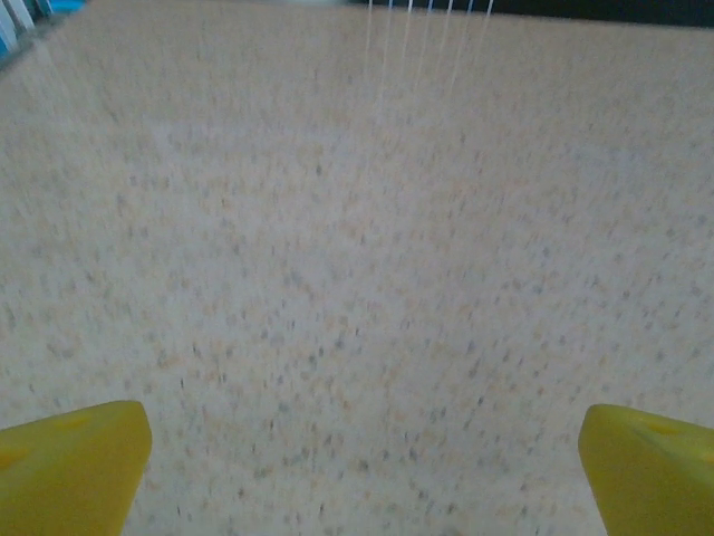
depth to the spot at pixel 183,506:
13.6 centimeters
measured depth of the spot at pixel 357,98:
29.6 centimeters
closer to camera (the spot at pixel 353,495 vs the spot at pixel 538,171):
the spot at pixel 353,495
the spot at pixel 45,506 compared to the spot at pixel 452,456, nearer:
the spot at pixel 45,506
range to the spot at pixel 185,264:
19.8 centimeters
measured distance the spot at pixel 353,495 to the spot at pixel 185,264:
12.2 centimeters
measured distance the spot at pixel 45,506 to the spot at pixel 538,171:
26.1 centimeters
the spot at pixel 452,456 → the spot at pixel 183,506 length:
9.0 centimeters
